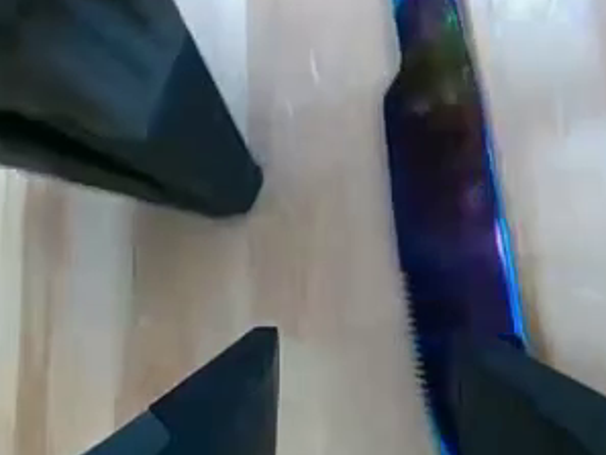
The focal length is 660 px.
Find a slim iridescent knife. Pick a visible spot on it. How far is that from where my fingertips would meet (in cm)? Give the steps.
Where the fingertips would meet: at (374, 356), depth ≈ 10.9 cm
Slim iridescent knife: at (453, 233), depth ≈ 11.4 cm
Ahead = object depth − fingertip depth = 11.4 − 10.9 = 0.5 cm
Right of the fingertips ≈ 1.4 cm
Down from the fingertips ≈ -2.0 cm
Distance = √(ahead² + right² + down²) = √(0.5² + 1.4² + (-2.0)²) = 2.5 cm
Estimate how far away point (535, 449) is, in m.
0.08
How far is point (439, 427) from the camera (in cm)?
11.2
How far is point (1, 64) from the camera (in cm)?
10.8
